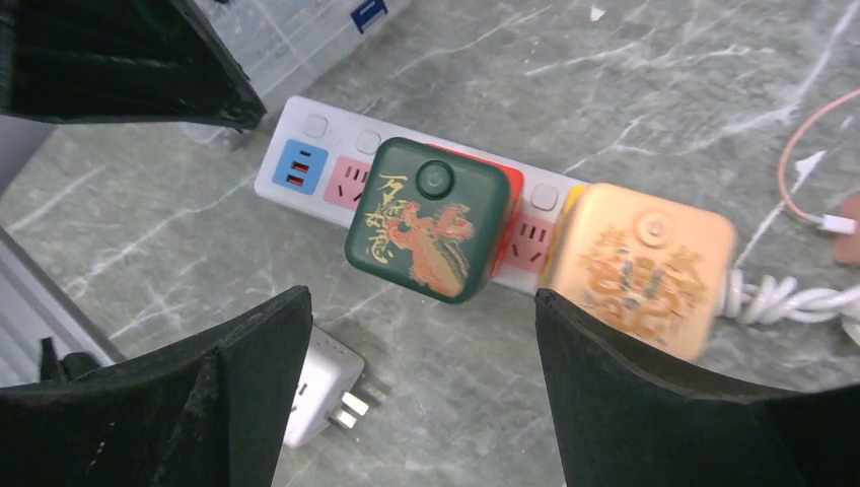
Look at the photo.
What is the camera-frame offset (left/right, up/down, forward/back) of the green cube near (437, 200) relative to the long white power strip near (327, 139)?

right: 0.078 m, down: 0.056 m, back: 0.140 m

Would the robot find the green cube near (437, 200) too wide for its fingers, which open to 0.08 m? Reply YES or NO.

NO

